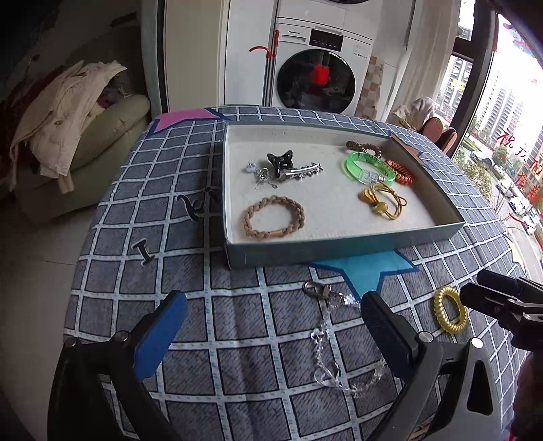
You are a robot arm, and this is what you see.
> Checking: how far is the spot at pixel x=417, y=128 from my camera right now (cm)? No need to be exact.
82 centimeters
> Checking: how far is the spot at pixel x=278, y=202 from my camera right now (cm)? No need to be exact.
22 centimeters
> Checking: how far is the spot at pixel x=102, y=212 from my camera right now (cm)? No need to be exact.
19 centimeters
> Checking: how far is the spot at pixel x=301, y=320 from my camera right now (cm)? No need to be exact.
15 centimeters
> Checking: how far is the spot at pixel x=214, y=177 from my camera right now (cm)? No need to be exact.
24 centimeters
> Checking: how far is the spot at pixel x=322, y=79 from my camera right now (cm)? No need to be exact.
100 centimeters
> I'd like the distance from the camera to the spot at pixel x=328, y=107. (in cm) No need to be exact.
116 centimeters
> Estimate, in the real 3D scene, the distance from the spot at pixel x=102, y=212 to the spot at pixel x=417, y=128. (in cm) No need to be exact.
127 centimeters
